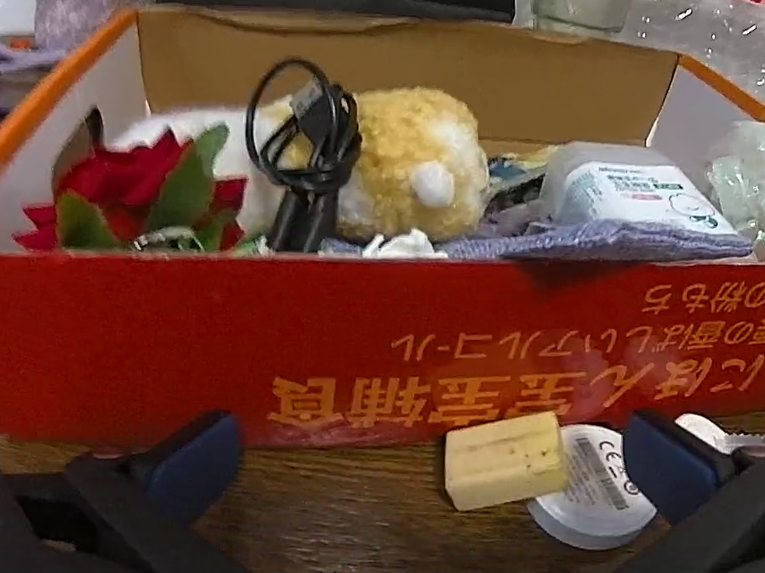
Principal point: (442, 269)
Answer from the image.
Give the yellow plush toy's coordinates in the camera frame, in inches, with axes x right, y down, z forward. (-0.2, -1.0, 7.4)
